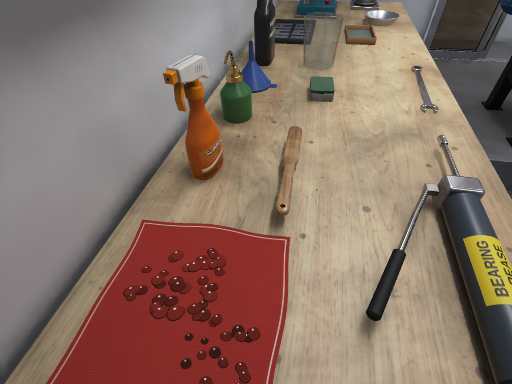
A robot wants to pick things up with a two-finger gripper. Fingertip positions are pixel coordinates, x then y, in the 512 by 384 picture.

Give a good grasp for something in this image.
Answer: [[277, 172], [301, 174]]

